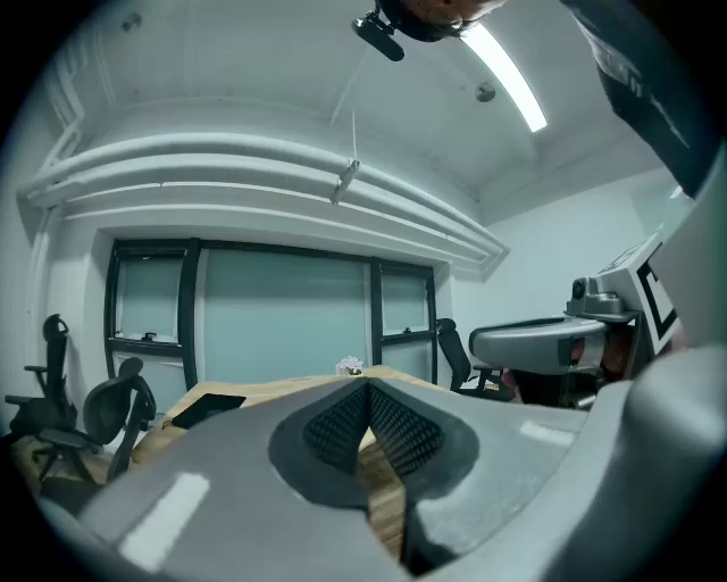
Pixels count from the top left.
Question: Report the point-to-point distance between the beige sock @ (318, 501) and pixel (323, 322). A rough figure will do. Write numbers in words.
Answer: not in the image

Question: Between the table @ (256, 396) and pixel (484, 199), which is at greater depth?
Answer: pixel (484, 199)

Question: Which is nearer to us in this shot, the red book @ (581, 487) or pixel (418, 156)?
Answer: not in this picture

